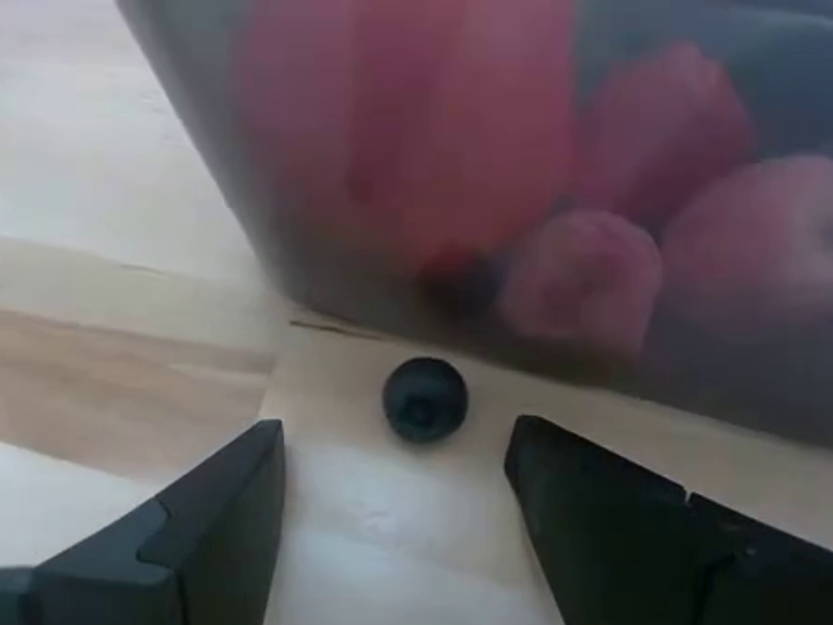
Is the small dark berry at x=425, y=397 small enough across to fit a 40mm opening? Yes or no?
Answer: yes
